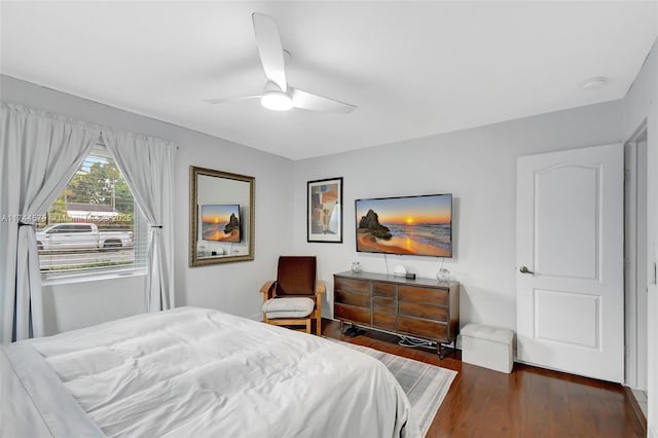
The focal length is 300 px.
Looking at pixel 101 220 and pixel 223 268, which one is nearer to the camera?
pixel 101 220

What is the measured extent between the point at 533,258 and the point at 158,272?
3.77m

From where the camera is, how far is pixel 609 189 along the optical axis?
2.63 meters

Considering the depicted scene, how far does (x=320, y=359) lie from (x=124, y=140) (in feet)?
9.14

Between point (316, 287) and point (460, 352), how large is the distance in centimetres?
190

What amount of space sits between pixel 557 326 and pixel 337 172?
3168 millimetres

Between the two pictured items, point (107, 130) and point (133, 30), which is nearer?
point (133, 30)

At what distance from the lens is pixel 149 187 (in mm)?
3100

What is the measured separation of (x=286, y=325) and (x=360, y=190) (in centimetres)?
208

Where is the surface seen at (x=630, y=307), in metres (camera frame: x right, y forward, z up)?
(2.58, 2.57, -0.76)

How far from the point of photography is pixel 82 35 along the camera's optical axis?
72.2 inches

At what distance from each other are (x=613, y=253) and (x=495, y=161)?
1327 millimetres

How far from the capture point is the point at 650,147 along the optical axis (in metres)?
1.95

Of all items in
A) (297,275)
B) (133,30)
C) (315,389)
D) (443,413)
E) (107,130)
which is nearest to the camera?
(315,389)

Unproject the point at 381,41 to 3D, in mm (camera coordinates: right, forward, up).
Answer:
(329, 1868, 1101)

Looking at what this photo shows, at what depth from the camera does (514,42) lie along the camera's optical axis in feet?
6.10

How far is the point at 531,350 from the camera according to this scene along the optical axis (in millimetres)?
2949

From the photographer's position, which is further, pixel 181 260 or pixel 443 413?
pixel 181 260

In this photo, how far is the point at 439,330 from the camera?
3182 millimetres

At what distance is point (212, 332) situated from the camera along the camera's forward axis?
2025mm

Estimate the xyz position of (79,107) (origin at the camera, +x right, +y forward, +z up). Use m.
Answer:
(-2.22, 2.68, 0.99)

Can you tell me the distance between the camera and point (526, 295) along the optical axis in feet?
9.82

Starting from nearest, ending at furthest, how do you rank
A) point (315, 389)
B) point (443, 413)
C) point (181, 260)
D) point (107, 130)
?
point (315, 389), point (443, 413), point (107, 130), point (181, 260)
